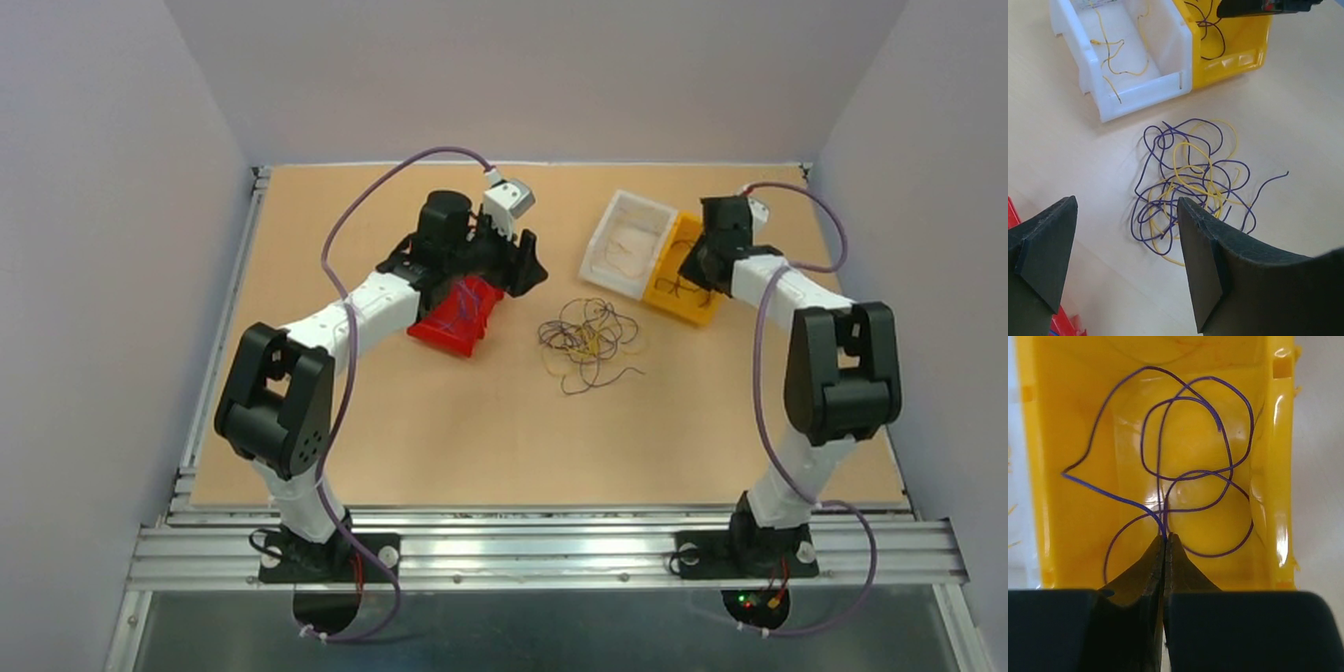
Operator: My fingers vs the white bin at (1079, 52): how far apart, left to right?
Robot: Left by 0.053 m.
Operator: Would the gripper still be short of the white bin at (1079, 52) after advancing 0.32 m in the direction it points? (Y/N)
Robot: N.
